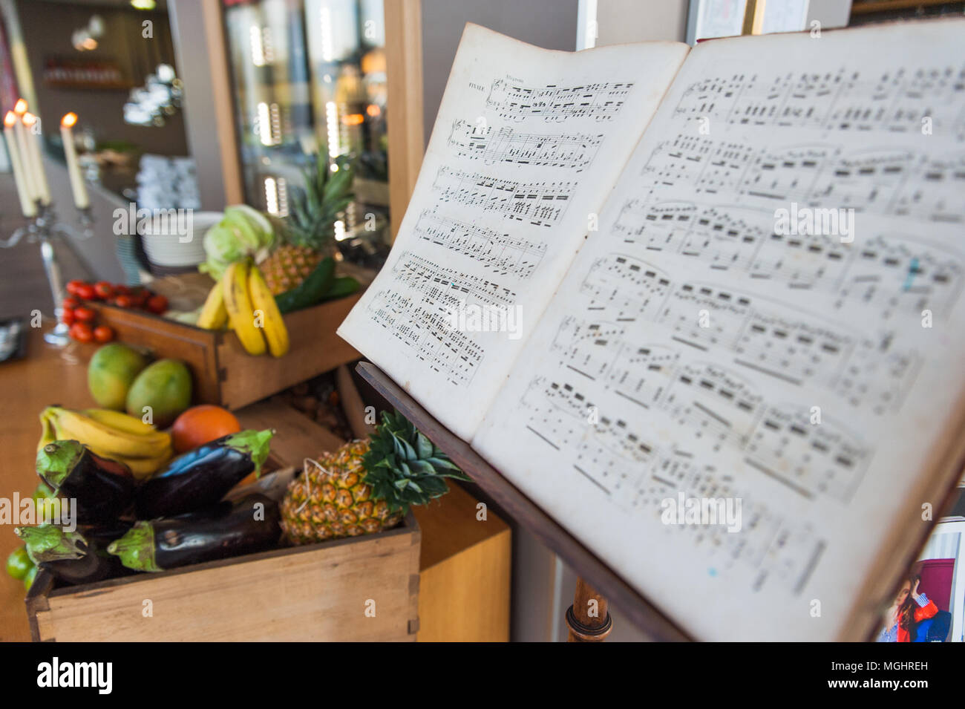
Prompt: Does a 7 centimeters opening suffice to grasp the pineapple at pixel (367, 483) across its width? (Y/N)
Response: N

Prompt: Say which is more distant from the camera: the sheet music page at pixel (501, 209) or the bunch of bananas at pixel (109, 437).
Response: the bunch of bananas

